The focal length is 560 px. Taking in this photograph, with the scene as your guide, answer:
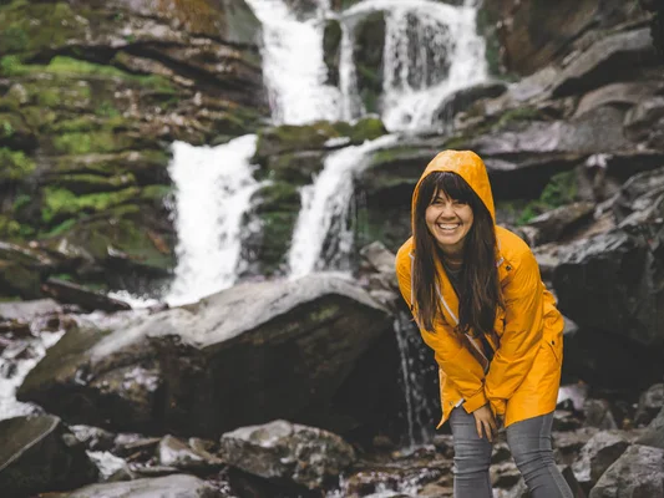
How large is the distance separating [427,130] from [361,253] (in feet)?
14.9

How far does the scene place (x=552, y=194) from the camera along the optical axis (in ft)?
36.3

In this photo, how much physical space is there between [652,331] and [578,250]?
105 cm

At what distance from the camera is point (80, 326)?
286 inches

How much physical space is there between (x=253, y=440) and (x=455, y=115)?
40.1 feet

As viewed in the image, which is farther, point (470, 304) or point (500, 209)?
point (500, 209)

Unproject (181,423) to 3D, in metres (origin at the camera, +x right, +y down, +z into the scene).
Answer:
(-1.64, 1.90, 6.04)

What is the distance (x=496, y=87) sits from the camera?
600 inches

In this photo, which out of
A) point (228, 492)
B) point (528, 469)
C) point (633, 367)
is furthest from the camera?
point (633, 367)

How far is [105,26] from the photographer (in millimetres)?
16776

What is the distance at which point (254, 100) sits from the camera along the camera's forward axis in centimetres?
1843

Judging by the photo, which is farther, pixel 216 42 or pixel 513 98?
pixel 216 42

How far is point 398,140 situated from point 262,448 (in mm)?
9037

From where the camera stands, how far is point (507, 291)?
253 centimetres

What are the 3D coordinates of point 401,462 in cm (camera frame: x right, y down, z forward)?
(72, 220, 575)

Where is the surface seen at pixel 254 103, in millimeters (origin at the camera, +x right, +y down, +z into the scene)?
(-2554, -4799, 18402)

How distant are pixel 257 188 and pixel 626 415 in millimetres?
9231

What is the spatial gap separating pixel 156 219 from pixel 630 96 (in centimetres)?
1049

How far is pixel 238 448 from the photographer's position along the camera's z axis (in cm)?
512

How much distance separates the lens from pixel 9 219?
39.9ft

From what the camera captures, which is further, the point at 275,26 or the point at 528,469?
the point at 275,26

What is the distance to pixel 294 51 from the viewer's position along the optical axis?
20.3m

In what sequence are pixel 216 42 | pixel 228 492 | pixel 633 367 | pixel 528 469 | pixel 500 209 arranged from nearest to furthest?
pixel 528 469 < pixel 228 492 < pixel 633 367 < pixel 500 209 < pixel 216 42
